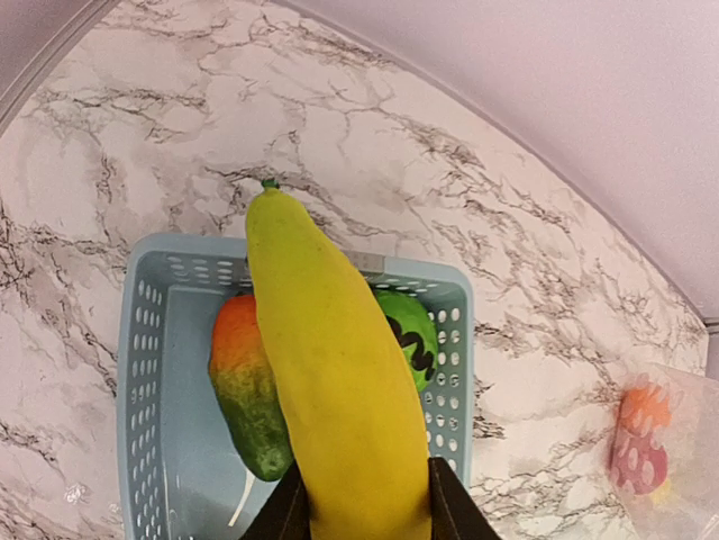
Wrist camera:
Of pixel x=430, y=149 and pixel x=258, y=460, the more distant from the viewpoint is pixel x=430, y=149.
Checking pixel x=615, y=203 against pixel x=435, y=523, the one with less depth is pixel x=435, y=523.
The camera is separated from pixel x=140, y=386 by 7.4 inches.
